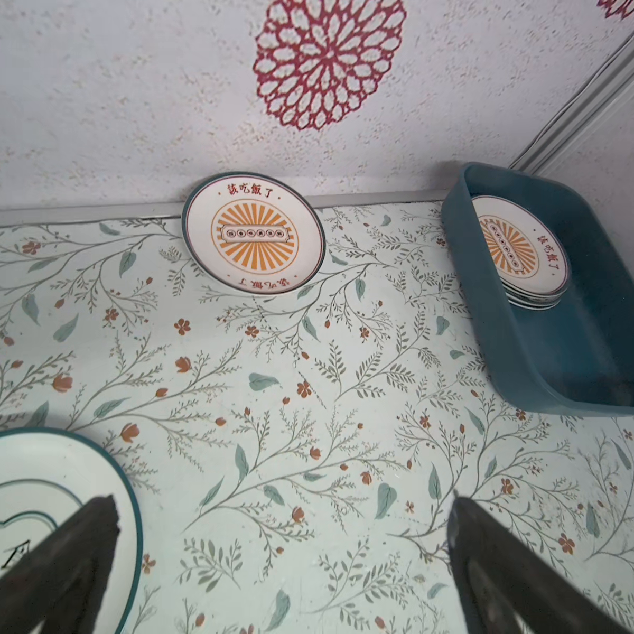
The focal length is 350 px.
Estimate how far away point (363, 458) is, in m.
0.36
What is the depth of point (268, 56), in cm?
36.6
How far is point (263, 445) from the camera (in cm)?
33.8
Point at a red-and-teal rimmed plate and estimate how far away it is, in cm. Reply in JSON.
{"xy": [252, 225], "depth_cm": 45.5}
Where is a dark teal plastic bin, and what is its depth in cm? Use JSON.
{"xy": [583, 357], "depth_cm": 50.1}
